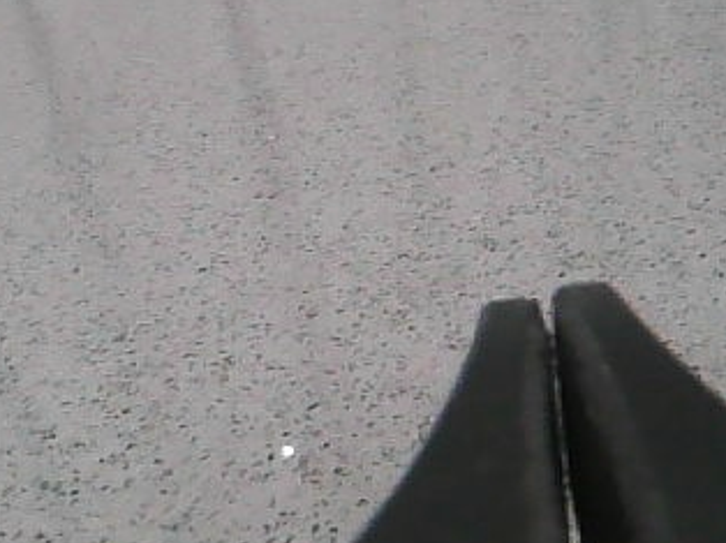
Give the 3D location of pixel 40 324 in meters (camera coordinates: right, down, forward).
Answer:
(-0.098, 0.015, 0.364)

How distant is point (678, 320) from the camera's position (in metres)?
0.293

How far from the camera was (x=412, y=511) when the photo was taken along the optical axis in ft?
0.250

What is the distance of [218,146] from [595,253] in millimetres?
185

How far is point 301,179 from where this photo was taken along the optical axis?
16.30 inches

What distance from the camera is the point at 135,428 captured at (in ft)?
1.002

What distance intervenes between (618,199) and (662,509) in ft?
0.941

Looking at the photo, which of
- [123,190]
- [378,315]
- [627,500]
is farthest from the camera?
[123,190]

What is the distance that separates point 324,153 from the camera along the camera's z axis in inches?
16.85

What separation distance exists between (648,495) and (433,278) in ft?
0.855

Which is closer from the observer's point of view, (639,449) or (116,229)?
(639,449)

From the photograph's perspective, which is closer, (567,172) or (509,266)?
(509,266)

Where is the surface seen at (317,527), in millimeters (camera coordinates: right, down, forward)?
(-9, 55, 260)

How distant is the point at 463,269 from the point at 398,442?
7.5cm

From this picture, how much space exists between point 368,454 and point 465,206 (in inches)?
4.58

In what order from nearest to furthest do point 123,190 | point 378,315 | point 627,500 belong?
point 627,500 → point 378,315 → point 123,190

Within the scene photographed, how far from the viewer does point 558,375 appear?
3.81 inches

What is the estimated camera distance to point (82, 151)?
19.02 inches

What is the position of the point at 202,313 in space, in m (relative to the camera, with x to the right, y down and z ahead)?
(-0.047, 0.012, 0.349)

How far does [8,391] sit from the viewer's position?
0.335 m

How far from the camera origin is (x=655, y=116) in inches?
15.60

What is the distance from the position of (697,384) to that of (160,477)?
0.213 meters

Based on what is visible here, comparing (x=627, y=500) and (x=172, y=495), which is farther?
(x=172, y=495)
